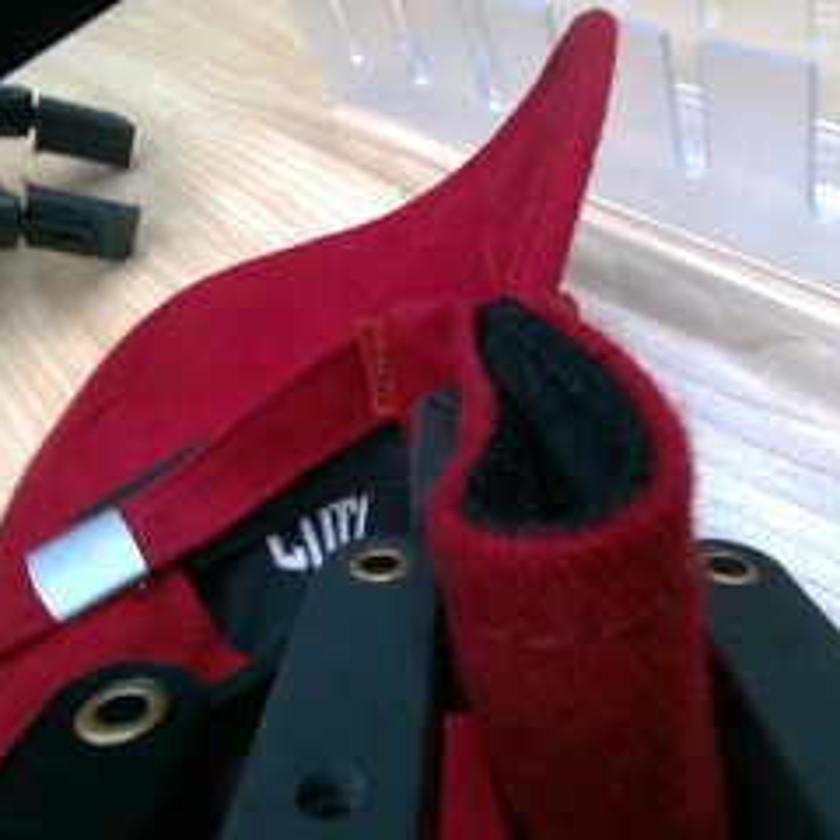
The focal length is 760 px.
How far from the camera would you say the small silver tag near (85, 565) is?

~19.0 cm

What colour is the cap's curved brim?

The cap's brim is red.

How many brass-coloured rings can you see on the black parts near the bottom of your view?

There are three brass-coloured rings.

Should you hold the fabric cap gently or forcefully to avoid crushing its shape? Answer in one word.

Gently

